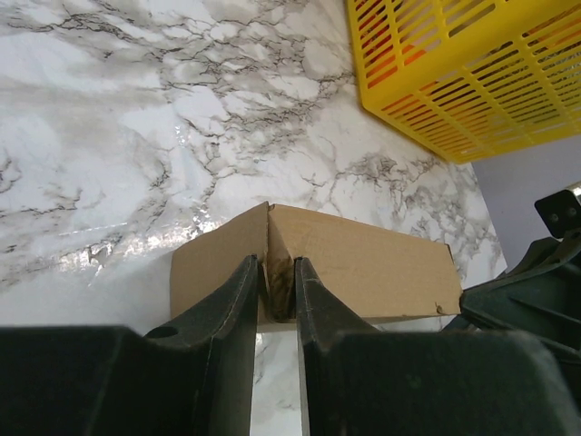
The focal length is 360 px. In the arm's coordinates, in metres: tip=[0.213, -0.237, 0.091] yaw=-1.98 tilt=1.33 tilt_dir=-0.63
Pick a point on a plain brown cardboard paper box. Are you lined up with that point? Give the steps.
Plain brown cardboard paper box: pixel (392, 276)
Spot straight below the gripper: (277, 267)
Offset right in the picture ≈ 0.083 m
Offset up in the picture ≈ 0.008 m, ignoring height (the point only appears below the landing spot because of the viewpoint)
Picture right, in the arm's axes = (cos(yaw), sin(yaw)) = (cos(-1.98), sin(-1.98)) = (-0.398, -0.917)
Picture up, in the arm's axes = (-sin(yaw), cos(yaw)) = (0.917, -0.398)
Move = offset right × picture right + offset up × picture up = 0.083 × (-0.398, -0.917) + 0.008 × (0.917, -0.398) = (-0.026, -0.079) m
Target = tip + move = (0.213, -0.237) + (-0.026, -0.079) = (0.187, -0.316) m
Length of the move = √((-0.026)² + (-0.079)²) = 0.083 m
Lined up (within 0.02 m)? 0.083 ≥ 0.02, so no
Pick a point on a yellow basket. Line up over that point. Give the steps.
Yellow basket: pixel (475, 77)
Spot straight below the gripper: (277, 267)
Offset right in the picture ≈ 0.227 m
Offset up in the picture ≈ 0.225 m
Picture right, in the arm's axes = (cos(yaw), sin(yaw)) = (cos(-1.98), sin(-1.98)) = (-0.398, -0.917)
Picture up, in the arm's axes = (-sin(yaw), cos(yaw)) = (0.917, -0.398)
Move = offset right × picture right + offset up × picture up = 0.227 × (-0.398, -0.917) + 0.225 × (0.917, -0.398) = (0.116, -0.298) m
Target = tip + move = (0.213, -0.237) + (0.116, -0.298) = (0.329, -0.535) m
Length of the move = √(0.116² + (-0.298)²) = 0.320 m
Lined up to begin with (within 0.02 m)? 0.320 ≥ 0.02, so no
